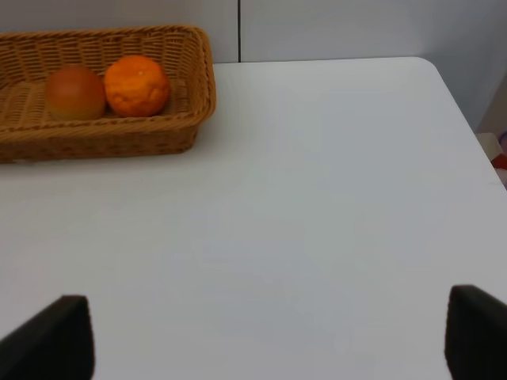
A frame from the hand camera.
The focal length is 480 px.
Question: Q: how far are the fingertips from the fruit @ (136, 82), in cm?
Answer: 44.3

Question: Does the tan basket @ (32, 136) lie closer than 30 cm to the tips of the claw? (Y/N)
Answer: N

